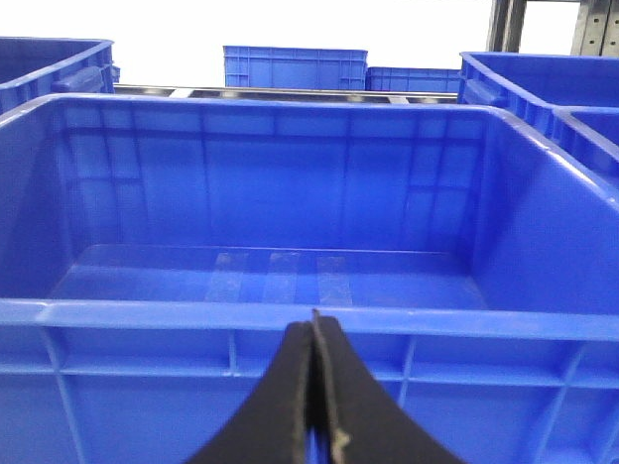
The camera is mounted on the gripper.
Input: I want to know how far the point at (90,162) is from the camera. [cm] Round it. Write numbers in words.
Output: forty-seven centimetres
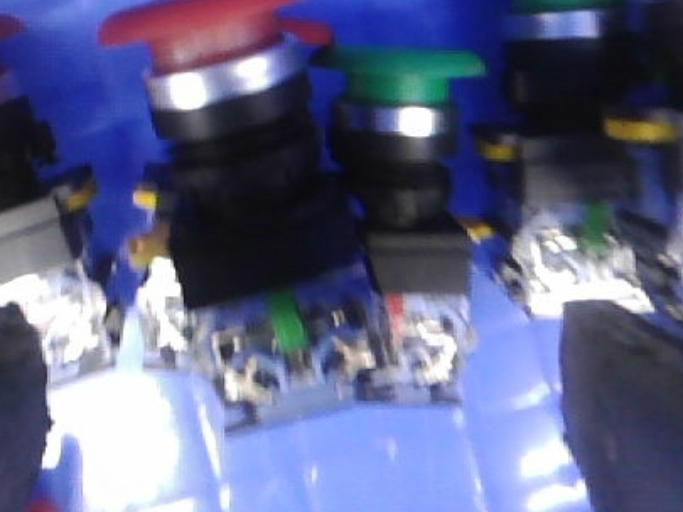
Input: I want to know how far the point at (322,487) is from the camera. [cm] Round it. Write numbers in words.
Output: twenty-two centimetres
